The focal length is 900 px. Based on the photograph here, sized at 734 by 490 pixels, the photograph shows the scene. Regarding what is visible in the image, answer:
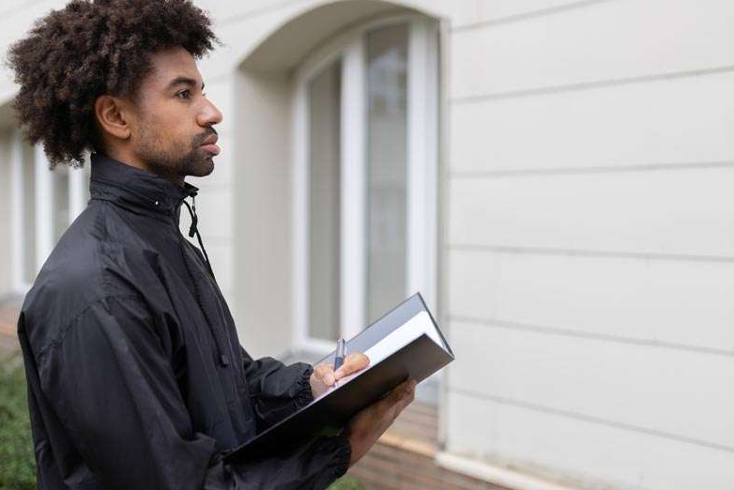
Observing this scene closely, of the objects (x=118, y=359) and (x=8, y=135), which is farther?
(x=8, y=135)

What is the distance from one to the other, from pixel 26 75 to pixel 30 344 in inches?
26.3

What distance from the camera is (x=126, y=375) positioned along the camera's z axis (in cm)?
170

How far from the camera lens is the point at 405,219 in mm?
5080

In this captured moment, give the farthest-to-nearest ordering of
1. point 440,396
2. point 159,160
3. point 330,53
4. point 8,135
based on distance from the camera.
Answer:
1. point 8,135
2. point 330,53
3. point 440,396
4. point 159,160

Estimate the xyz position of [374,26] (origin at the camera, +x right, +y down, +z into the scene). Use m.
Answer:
(0.04, -1.25, 5.18)

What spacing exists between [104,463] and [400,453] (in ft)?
9.44

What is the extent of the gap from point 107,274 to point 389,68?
3.60 metres

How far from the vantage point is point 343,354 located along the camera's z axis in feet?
7.03

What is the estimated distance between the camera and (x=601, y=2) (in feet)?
11.7

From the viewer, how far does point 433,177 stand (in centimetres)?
490

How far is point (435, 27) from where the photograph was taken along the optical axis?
481cm

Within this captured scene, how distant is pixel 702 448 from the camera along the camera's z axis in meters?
3.28

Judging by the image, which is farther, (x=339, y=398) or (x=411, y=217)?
(x=411, y=217)

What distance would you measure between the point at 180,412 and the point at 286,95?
4.19 metres

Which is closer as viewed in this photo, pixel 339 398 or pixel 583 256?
pixel 339 398

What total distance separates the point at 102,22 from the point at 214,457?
3.33 feet

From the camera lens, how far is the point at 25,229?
9.95m

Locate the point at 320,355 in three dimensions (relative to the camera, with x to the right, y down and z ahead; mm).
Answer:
(-292, 694, 5664)

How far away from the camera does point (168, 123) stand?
2036 millimetres

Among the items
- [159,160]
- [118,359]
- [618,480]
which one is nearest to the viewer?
[118,359]

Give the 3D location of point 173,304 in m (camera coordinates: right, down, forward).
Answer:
(-0.41, 0.13, 1.91)

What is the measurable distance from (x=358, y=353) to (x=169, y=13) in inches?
35.8
